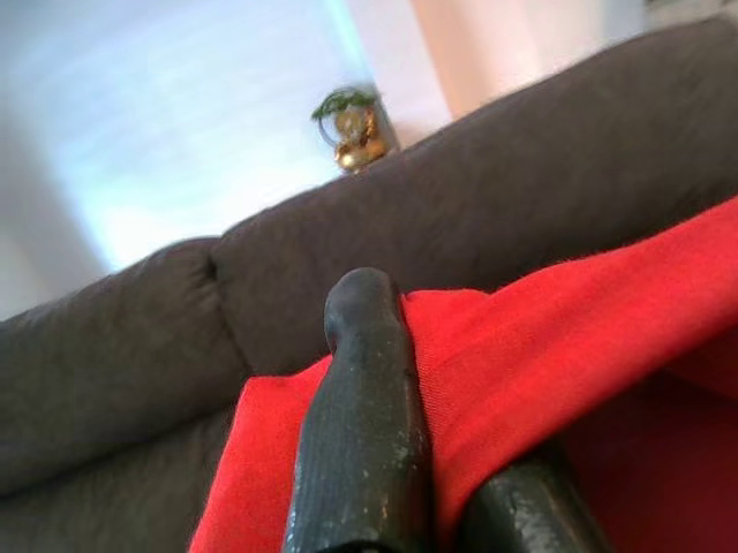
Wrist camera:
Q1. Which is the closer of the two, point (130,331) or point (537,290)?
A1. The closer one is point (537,290).

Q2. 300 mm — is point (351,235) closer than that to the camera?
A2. no

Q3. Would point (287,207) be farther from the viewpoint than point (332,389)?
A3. yes

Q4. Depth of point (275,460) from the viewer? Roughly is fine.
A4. About 75 mm.

